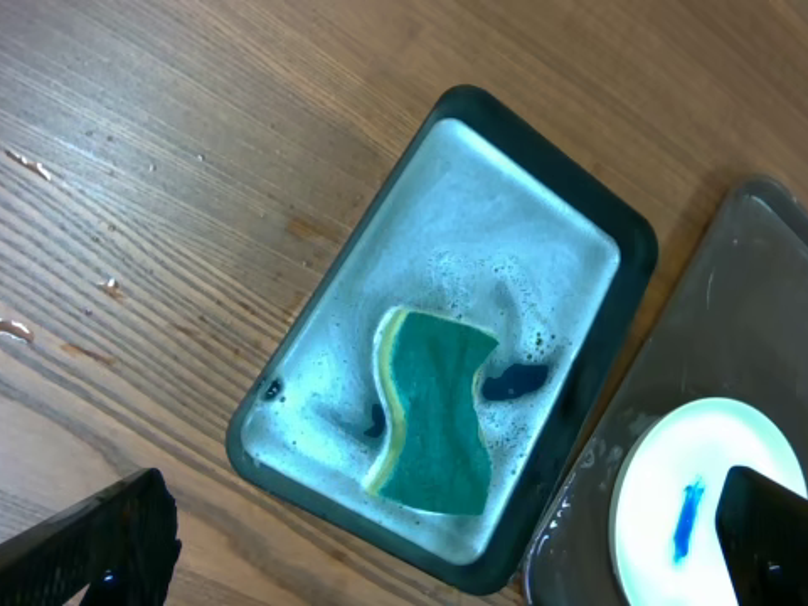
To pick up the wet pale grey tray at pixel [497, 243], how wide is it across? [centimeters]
20.2 centimeters
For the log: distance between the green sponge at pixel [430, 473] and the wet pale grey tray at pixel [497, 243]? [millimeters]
159 millimeters
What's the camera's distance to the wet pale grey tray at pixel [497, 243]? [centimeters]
37.9 centimeters
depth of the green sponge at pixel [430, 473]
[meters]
0.330 meters
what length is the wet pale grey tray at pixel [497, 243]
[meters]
0.294 meters
